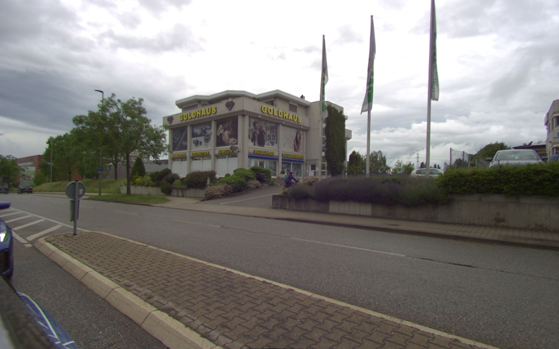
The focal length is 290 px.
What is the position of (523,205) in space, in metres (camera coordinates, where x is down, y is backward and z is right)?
(0.95, -8.92, 7.63)

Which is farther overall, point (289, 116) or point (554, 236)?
point (289, 116)

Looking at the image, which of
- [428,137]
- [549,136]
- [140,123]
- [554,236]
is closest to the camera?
[554,236]

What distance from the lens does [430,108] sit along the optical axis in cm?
1166

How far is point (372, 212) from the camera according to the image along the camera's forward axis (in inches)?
471

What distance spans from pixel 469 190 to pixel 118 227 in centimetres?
1181

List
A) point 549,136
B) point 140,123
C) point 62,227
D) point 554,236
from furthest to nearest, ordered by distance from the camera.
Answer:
point 549,136 > point 140,123 > point 62,227 > point 554,236

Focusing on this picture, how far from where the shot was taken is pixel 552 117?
95.0 ft

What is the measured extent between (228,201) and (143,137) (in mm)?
12459

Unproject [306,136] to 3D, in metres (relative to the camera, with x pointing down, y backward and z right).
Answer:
(-5.28, -42.69, 4.56)

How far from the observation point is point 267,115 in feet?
116

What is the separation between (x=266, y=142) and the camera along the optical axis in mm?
36264

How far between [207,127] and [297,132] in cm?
1255

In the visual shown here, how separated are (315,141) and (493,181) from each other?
107ft

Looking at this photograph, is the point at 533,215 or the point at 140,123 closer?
the point at 533,215

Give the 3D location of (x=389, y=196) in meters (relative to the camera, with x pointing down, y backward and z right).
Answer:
(0.87, -11.28, 4.44)

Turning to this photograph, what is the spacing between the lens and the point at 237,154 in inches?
1318

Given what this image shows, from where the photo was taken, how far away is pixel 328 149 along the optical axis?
1626 inches

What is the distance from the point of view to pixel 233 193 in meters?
23.7

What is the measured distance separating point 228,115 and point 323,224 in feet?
84.0

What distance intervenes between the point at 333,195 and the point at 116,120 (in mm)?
19511

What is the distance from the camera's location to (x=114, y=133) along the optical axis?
2361cm

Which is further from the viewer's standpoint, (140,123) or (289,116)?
(289,116)
